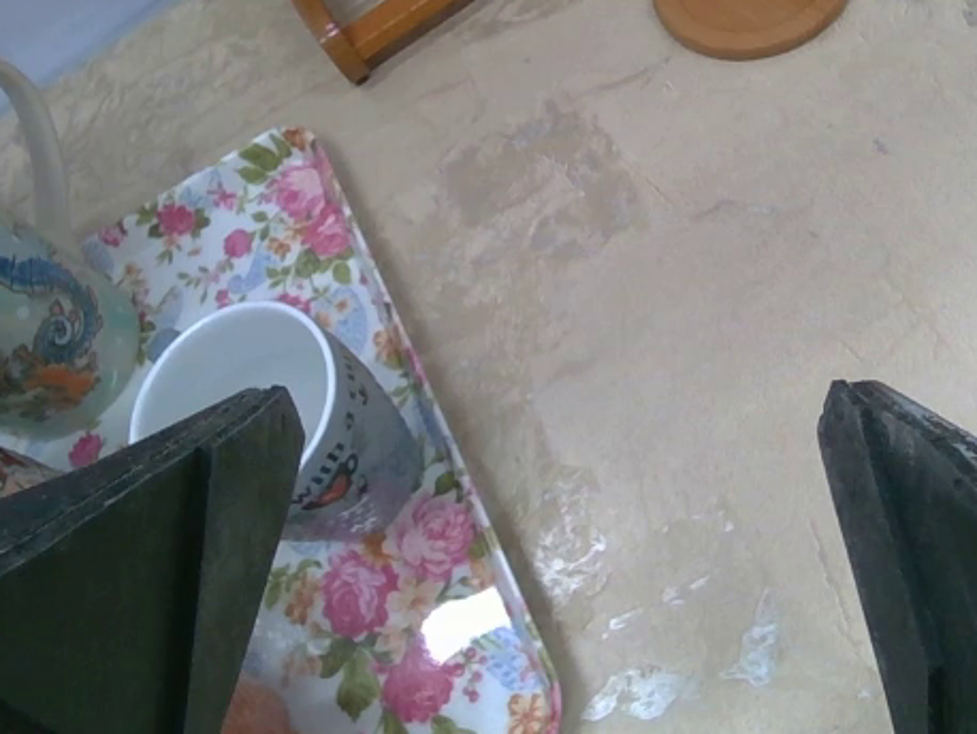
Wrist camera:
Of the floral tray at pixel (399, 664) and the white mug at pixel (254, 348), the one the claw is nearest to is the white mug.
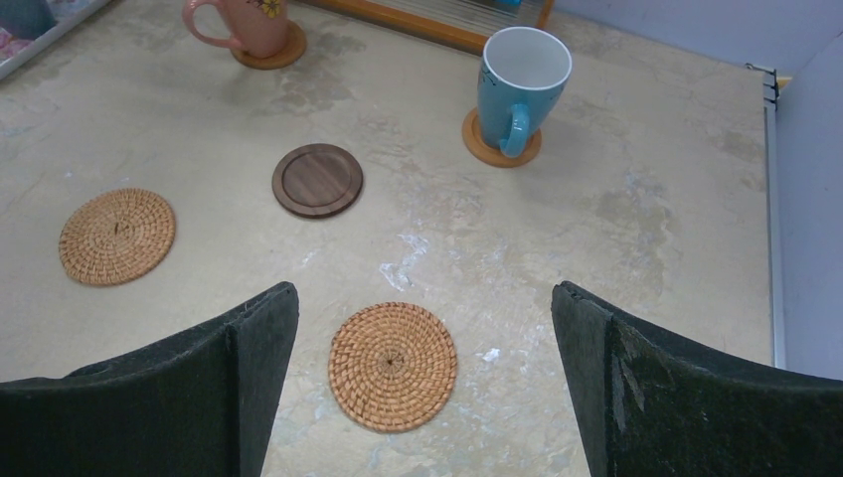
Of the dark brown coaster at pixel (317, 178) and the woven coaster at pixel (394, 353), the one the claw is nearest to is the woven coaster.
